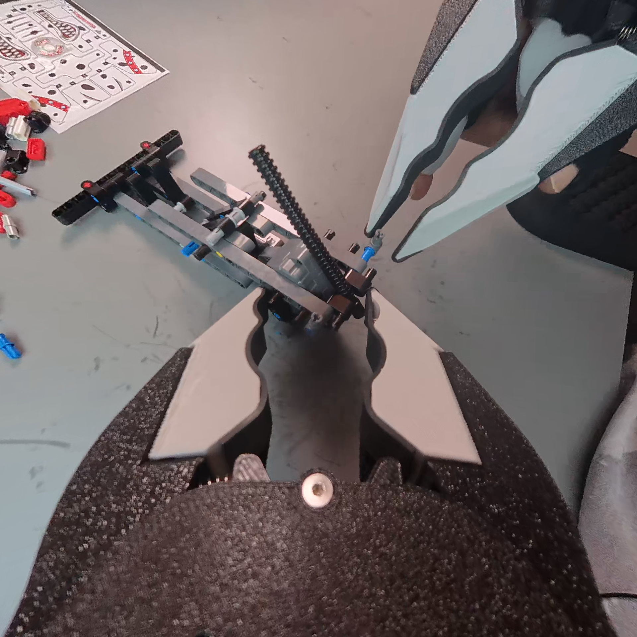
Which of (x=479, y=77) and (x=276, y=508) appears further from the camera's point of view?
(x=479, y=77)

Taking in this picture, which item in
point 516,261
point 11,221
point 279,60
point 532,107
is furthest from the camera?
point 279,60

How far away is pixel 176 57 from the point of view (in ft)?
0.789

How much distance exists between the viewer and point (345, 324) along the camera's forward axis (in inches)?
7.29

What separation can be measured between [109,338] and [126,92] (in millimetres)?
210

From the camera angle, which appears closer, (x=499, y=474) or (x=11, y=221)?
(x=499, y=474)

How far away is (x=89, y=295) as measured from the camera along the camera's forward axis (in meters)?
0.165

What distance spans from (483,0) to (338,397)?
7.70 inches

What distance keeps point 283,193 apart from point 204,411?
81mm

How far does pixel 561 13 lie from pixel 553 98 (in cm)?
3.7

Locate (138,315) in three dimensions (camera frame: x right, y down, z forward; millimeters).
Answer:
(-112, -2, 166)

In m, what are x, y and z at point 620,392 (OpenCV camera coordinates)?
(0.226, 0.056, 0.200)

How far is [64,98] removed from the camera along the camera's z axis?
0.208m

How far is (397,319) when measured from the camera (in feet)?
0.356

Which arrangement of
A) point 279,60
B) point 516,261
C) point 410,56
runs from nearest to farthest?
point 516,261
point 279,60
point 410,56

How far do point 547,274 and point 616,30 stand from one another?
0.172m

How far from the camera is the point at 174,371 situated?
83mm

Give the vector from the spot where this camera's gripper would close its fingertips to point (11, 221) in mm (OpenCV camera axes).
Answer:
(-193, -46, 15)

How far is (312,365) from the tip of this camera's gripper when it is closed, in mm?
49

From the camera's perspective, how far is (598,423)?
189mm

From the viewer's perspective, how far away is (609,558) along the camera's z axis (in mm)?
137

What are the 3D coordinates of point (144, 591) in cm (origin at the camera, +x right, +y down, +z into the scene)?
(-2.6, 4.1, 4.0)

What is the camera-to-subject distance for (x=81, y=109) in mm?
207

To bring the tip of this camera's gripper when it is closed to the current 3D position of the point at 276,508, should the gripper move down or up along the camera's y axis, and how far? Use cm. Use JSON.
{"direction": "down", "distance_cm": 4.9}

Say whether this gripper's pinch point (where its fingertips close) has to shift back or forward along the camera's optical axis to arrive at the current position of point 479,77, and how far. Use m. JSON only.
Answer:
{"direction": "back", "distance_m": 0.042}

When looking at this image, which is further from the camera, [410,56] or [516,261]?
[410,56]

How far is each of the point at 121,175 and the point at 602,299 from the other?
381mm
